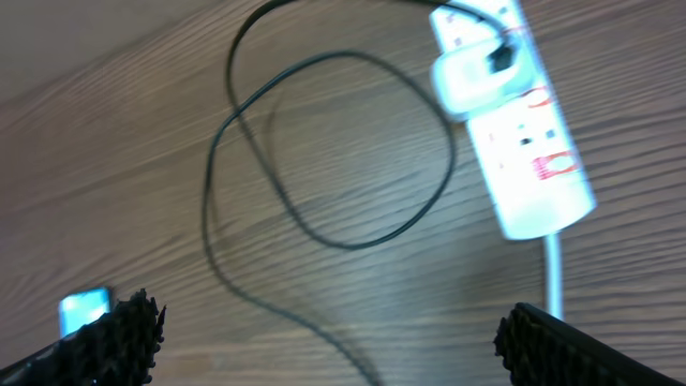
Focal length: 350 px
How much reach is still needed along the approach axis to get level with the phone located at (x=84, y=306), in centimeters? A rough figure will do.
24 centimeters
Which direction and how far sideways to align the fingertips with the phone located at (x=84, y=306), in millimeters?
Left 305 millimeters
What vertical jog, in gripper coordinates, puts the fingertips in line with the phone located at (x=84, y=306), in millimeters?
Down 222 millimeters
